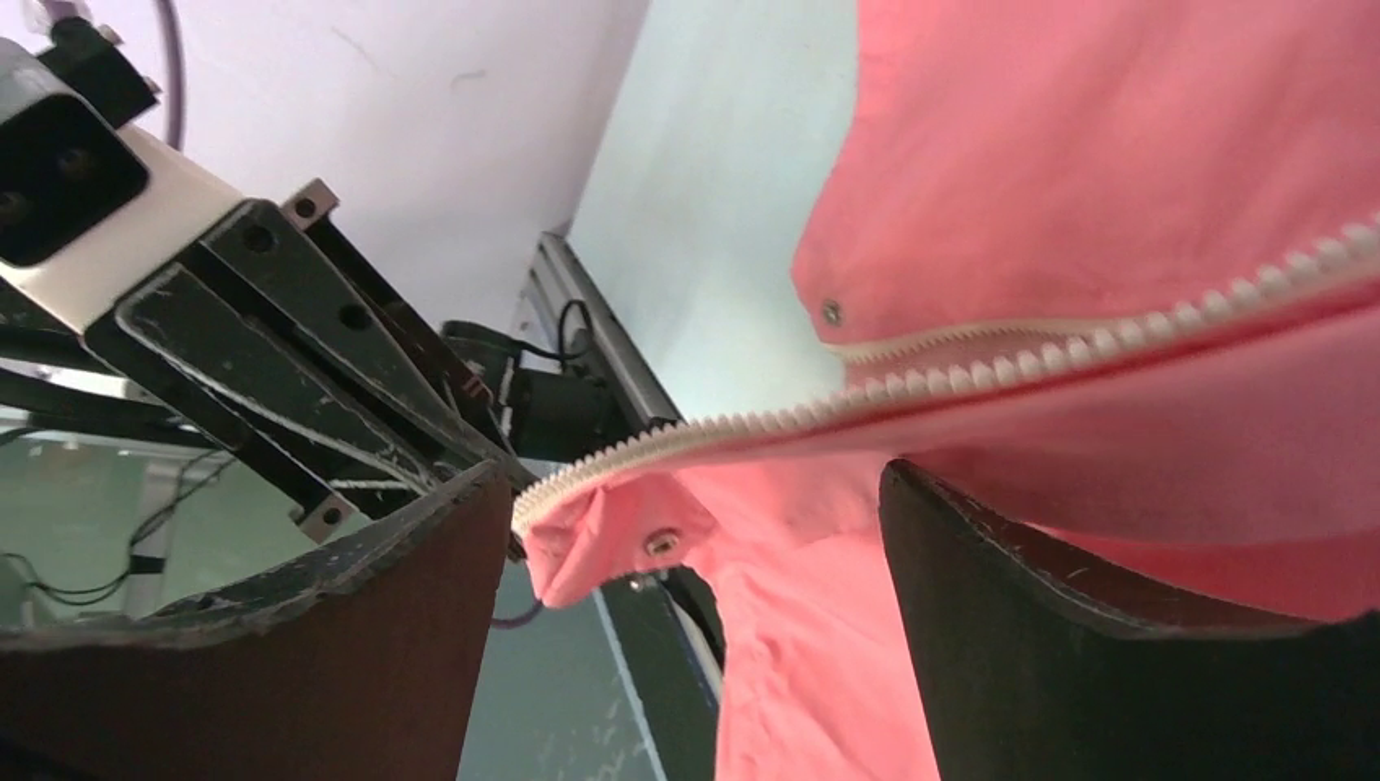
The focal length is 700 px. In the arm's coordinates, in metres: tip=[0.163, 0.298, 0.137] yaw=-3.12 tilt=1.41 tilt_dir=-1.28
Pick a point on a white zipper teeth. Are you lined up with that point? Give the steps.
White zipper teeth: pixel (601, 464)
Spot straight below the gripper: (1061, 530)
Offset right in the picture ≈ -0.020 m
Offset up in the picture ≈ 0.005 m
Picture right, in the arm's axes = (cos(yaw), sin(yaw)) = (cos(-3.12), sin(-3.12)) = (-1.000, -0.022)
Picture up, in the arm's axes = (-sin(yaw), cos(yaw)) = (0.022, -1.000)
Move = offset right * picture right + offset up * picture up = -0.020 * (-1.000, -0.022) + 0.005 * (0.022, -1.000) = (0.020, -0.005) m
New position = tip + move = (0.163, 0.298) + (0.020, -0.005) = (0.183, 0.293) m
Length of the move = sqrt(0.020^2 + (-0.005)^2) = 0.021 m
Lined up (within 0.02 m)? 0.021 >= 0.02, so no
